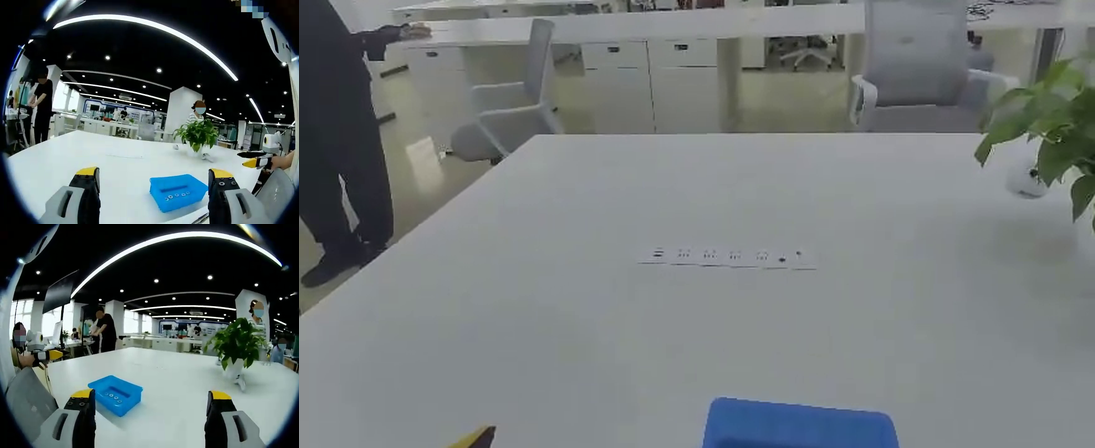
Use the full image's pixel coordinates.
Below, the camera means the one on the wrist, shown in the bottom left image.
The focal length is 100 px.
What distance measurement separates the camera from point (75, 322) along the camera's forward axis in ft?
11.319

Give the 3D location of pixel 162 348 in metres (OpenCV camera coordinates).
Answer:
(0.330, 0.130, 2.848)

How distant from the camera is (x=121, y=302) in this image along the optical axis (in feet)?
13.335

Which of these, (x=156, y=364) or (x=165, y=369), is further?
(x=156, y=364)

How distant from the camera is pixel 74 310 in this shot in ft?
10.782

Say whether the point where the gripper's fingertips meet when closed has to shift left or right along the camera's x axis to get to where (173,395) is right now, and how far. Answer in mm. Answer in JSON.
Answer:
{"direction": "right", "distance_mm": 82}

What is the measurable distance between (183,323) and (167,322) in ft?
3.027

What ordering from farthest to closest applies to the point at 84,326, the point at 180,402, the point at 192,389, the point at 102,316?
the point at 102,316 > the point at 84,326 > the point at 192,389 > the point at 180,402

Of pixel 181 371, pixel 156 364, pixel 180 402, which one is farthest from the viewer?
pixel 156 364

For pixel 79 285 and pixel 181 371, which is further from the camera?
pixel 79 285

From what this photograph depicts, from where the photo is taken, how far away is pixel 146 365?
2.214ft

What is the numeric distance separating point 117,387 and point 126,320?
523.4cm

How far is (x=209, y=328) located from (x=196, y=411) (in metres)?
5.371

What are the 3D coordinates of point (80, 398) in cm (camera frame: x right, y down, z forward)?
(-7.3, 5.6, 7.0)

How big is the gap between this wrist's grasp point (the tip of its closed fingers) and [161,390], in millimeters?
282

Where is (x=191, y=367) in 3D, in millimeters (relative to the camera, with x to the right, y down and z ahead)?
(281, 163, 645)

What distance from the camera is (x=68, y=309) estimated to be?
3028 mm

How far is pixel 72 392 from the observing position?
0.263 meters

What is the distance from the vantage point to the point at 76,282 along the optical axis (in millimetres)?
2073

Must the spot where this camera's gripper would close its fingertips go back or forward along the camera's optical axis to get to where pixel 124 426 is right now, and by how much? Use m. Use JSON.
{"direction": "forward", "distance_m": 0.056}

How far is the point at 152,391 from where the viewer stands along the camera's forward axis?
1.194 feet

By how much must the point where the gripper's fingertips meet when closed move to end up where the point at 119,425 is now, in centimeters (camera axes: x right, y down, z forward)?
(-8.7, 15.0, 5.4)

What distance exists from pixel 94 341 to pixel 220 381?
8.611 ft

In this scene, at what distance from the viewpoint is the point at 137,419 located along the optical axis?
215 millimetres

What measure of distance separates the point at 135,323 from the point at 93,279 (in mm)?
3467

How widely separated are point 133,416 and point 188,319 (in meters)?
5.617

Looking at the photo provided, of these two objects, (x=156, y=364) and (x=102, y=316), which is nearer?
(x=156, y=364)
